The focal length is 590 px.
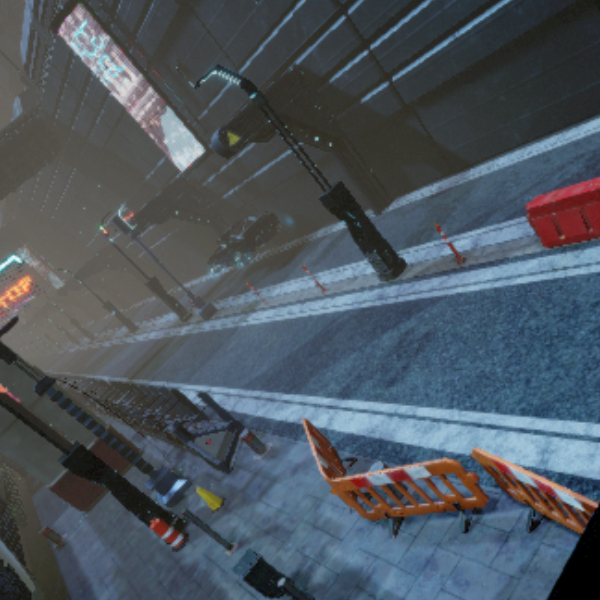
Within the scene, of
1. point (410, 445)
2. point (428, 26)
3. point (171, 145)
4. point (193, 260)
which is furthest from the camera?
point (193, 260)

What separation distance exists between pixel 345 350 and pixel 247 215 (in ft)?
56.8

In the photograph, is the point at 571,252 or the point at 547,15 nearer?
the point at 571,252

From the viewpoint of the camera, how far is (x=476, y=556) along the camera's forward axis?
5.67m

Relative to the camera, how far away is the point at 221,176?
27.8m

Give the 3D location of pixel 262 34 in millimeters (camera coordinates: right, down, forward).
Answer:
(-895, -7708, 19761)

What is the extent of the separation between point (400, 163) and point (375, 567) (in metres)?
14.7

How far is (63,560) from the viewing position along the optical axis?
14.9 m

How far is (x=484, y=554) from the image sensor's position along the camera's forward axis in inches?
221

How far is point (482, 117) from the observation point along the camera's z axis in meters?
15.8

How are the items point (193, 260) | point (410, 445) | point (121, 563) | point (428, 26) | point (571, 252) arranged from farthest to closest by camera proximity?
point (193, 260)
point (428, 26)
point (121, 563)
point (571, 252)
point (410, 445)

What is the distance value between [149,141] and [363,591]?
2738 centimetres

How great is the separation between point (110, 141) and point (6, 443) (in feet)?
69.8

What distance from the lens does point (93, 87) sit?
3004 centimetres

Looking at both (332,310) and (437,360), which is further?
(332,310)

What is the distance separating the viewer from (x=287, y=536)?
8.57 metres

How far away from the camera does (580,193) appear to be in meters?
8.90

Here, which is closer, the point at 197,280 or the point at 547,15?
the point at 547,15

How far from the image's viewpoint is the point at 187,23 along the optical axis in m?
22.0

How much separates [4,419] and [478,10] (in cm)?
1494

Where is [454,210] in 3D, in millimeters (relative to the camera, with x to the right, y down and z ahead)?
(4005, -2197, 15197)

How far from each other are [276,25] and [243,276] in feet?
39.5

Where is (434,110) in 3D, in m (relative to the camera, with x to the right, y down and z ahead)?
(3.77, -5.01, 16.80)
